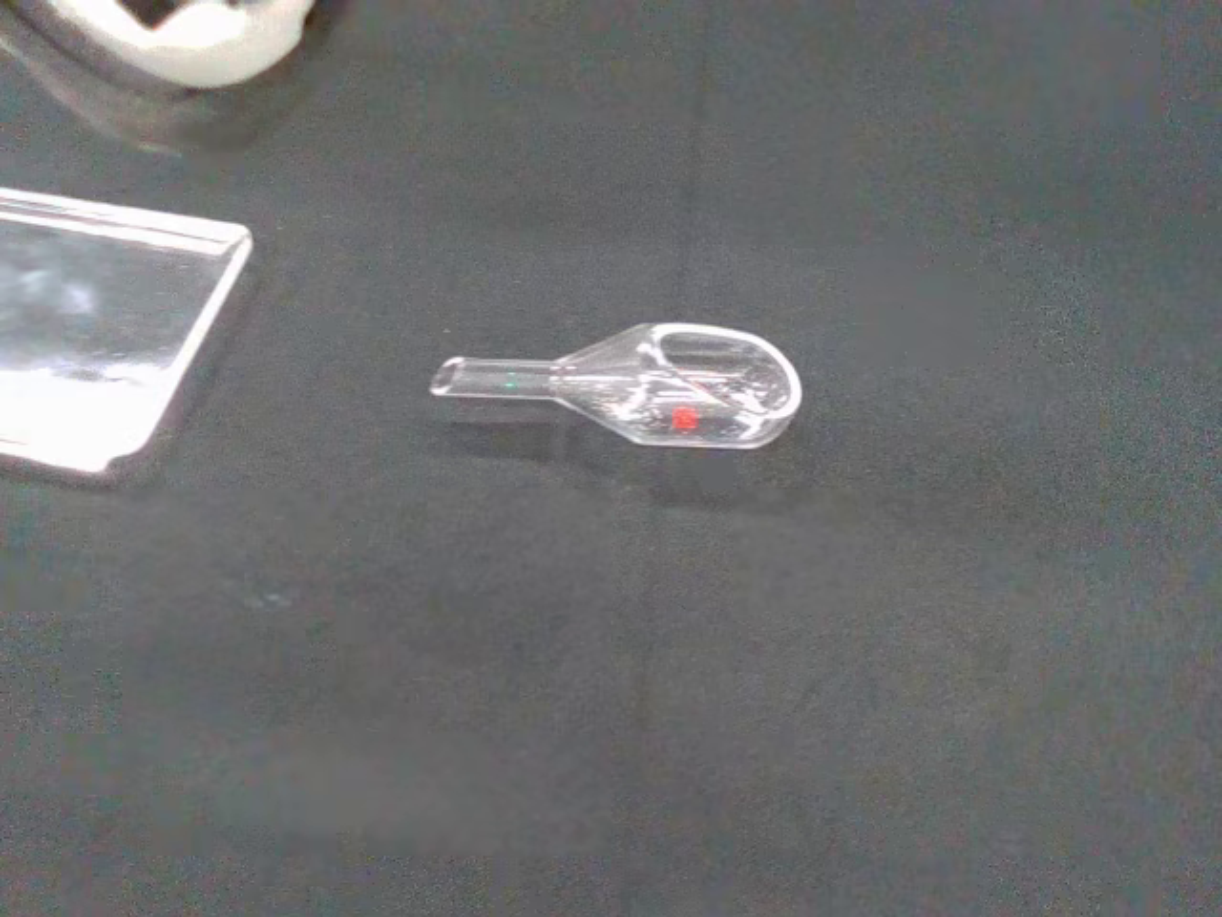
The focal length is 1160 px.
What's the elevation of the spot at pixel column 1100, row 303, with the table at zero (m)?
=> It's 0.000 m up.
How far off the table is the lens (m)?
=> It's 0.270 m up.
